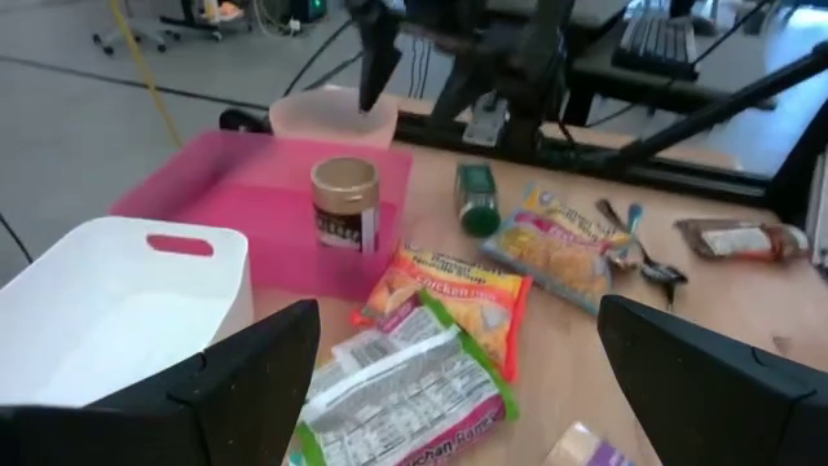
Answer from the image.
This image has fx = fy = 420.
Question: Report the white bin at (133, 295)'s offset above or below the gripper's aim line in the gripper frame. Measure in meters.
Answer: It's 0.118 meters down in the gripper's frame.

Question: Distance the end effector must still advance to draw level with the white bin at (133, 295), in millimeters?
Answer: Roughly 228 millimeters ahead of the tips.

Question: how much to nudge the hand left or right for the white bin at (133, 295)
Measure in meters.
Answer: Something like 0.260 meters to the left.

